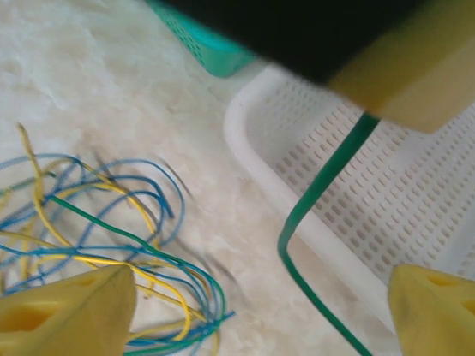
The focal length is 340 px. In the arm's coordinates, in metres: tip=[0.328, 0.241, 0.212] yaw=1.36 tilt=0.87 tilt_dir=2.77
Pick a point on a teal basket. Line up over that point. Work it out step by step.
Teal basket: pixel (196, 35)
Going straight down, the gripper lands at: (216, 291)
Error right in the picture ≈ -0.027 m
Error up in the picture ≈ 0.161 m
Picture right, in the arm's axes = (cos(yaw), sin(yaw)) = (cos(1.36), sin(1.36)) = (0.209, 0.978)
Picture up, in the arm's axes = (-sin(yaw), cos(yaw)) = (-0.978, 0.209)
Move = error right × picture right + error up × picture up = -0.027 × (0.209, 0.978) + 0.161 × (-0.978, 0.209) = (-0.163, 0.007) m
New position = tip + move = (0.328, 0.241) + (-0.163, 0.007) = (0.165, 0.248) m
Length of the move = √((-0.163)² + 0.007²) = 0.163 m
Lined up before the move (within 0.02 m)? 0.163 ≥ 0.02, so no
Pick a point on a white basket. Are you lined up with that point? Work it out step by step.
White basket: pixel (442, 201)
Going straight down, the gripper lands at: (216, 291)
Error right in the picture ≈ 0.225 m
Error up in the picture ≈ 0.084 m
Picture right, in the arm's axes = (cos(yaw), sin(yaw)) = (cos(1.36), sin(1.36)) = (0.209, 0.978)
Picture up, in the arm's axes = (-sin(yaw), cos(yaw)) = (-0.978, 0.209)
Move = error right × picture right + error up × picture up = 0.225 × (0.209, 0.978) + 0.084 × (-0.978, 0.209) = (-0.035, 0.238) m
New position = tip + move = (0.328, 0.241) + (-0.035, 0.238) = (0.293, 0.479) m
Length of the move = √((-0.035)² + 0.238²) = 0.241 m
Lined up (within 0.02 m)? 0.241 ≥ 0.02, so no
